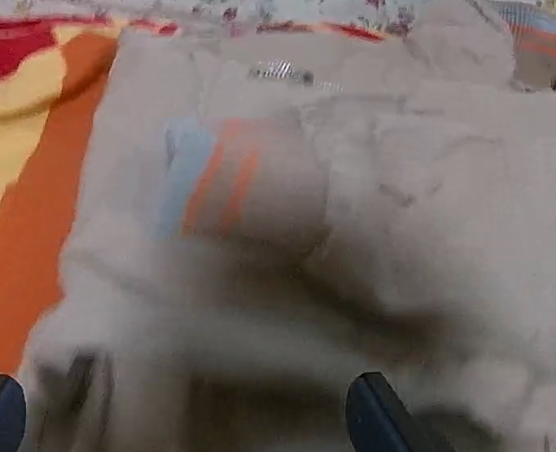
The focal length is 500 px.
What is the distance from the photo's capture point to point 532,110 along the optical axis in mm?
215

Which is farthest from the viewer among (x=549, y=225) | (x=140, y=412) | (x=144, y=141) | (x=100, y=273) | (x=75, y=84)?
(x=75, y=84)

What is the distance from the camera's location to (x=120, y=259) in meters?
0.153

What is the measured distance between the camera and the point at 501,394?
0.132m

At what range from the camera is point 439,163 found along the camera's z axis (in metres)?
0.193

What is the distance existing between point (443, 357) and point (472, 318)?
0.016m

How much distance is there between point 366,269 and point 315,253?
0.016m

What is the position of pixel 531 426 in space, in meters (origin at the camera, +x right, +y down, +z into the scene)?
(0.080, 0.058, 0.131)

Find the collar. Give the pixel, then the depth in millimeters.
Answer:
(512, 40), 279 millimeters

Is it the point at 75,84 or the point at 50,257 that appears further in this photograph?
the point at 75,84

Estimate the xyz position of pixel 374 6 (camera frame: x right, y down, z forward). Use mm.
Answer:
(70, -147, 315)

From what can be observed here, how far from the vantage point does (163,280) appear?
0.487 ft

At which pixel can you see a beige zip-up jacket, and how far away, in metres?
(496, 219), 0.176 metres

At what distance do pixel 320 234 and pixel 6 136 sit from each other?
17.5cm

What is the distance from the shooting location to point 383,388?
0.341ft

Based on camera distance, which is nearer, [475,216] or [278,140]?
[278,140]

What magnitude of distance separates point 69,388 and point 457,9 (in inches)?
11.57

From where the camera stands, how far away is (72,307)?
0.442 ft

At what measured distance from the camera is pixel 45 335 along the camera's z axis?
127 millimetres
